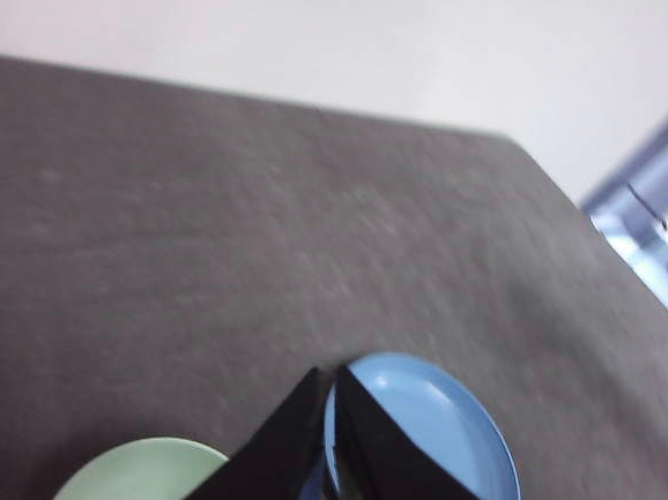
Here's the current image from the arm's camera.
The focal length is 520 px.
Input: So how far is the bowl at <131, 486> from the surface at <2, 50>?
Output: 51.9 centimetres.
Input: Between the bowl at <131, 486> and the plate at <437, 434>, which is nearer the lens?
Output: The bowl.
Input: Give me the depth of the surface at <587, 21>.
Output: 100.7 centimetres.
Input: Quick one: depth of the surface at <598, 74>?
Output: 116.2 centimetres.
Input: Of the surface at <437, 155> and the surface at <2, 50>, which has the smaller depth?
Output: The surface at <2, 50>.
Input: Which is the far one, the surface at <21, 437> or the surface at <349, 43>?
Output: The surface at <349, 43>.
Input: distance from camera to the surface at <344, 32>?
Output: 79.2 centimetres.
